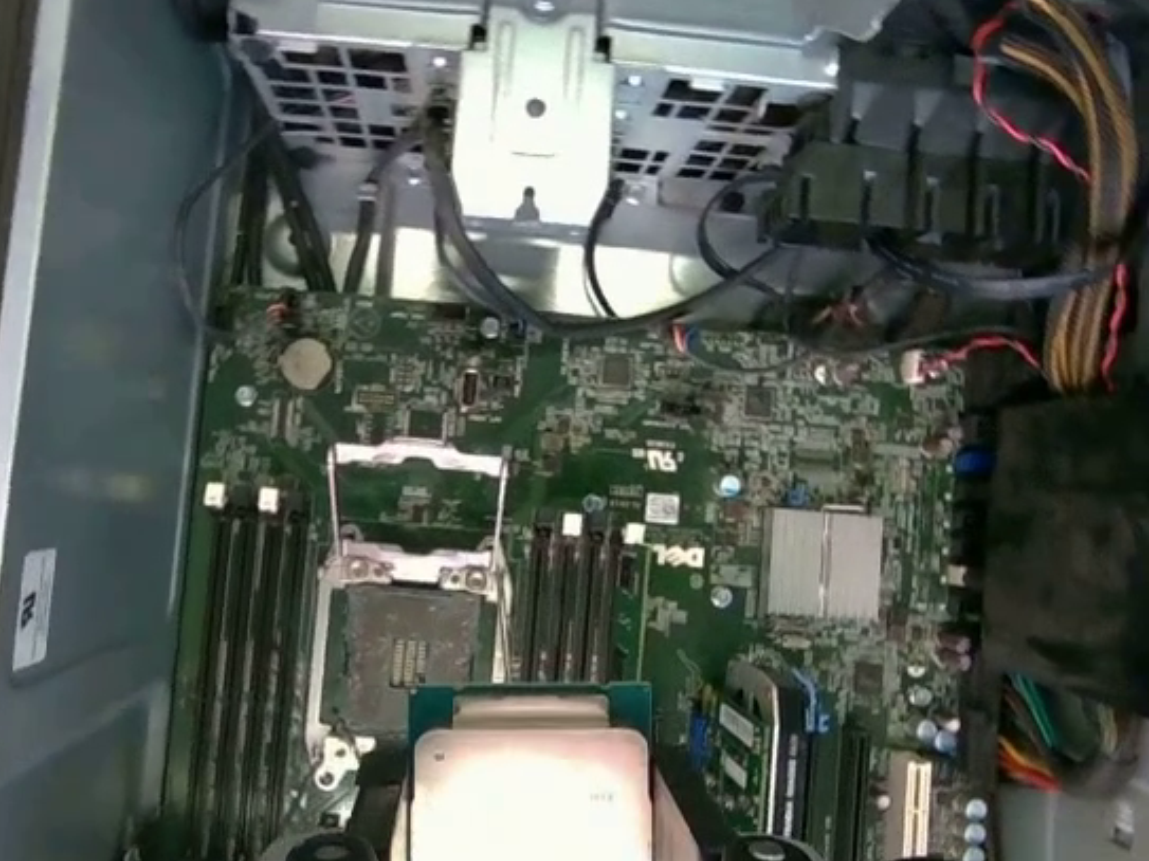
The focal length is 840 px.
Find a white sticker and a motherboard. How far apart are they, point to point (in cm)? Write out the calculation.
White sticker: at (37, 570), depth ≈ 21.8 cm
Motherboard: at (447, 496), depth ≈ 33.2 cm
Difference across the image ≈ 10.3 cm
Depth difference = 33.2 - 21.8 = 11.4 cm
Straight-line distance = √(difference across the image² + depth difference²) = √(10.3² + 11.4²) = 15.4 cm
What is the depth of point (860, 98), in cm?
26.3
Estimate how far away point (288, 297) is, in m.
0.321
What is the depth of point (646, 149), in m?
0.323
